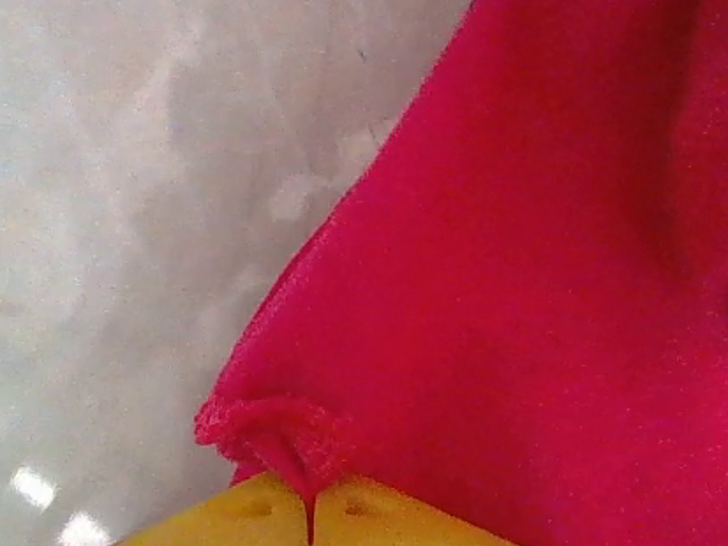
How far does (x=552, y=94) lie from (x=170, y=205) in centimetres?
7.2

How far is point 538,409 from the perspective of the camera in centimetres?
12.6

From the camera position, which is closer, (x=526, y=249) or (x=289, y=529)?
(x=289, y=529)

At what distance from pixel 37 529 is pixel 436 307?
0.277 ft

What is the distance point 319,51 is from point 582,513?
9.5cm

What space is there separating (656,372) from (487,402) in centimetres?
3.2

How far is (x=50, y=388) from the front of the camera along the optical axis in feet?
0.41

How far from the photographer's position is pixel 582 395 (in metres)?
0.13

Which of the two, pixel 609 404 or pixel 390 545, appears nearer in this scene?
pixel 390 545

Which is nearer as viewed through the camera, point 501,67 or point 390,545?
point 390,545

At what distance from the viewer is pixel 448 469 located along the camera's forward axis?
119 mm

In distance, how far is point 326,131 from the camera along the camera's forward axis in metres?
0.12

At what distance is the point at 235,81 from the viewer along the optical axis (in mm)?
124

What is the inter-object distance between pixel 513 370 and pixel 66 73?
9.8 cm

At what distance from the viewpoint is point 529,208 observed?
12.6cm

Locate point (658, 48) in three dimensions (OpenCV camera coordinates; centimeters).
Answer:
(5.2, -4.0, 12.7)

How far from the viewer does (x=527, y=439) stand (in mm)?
125

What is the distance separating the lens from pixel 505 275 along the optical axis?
125 mm

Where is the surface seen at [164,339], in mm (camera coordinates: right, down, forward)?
(-37, 12, 125)

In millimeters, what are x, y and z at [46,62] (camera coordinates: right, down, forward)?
(-59, -39, 122)
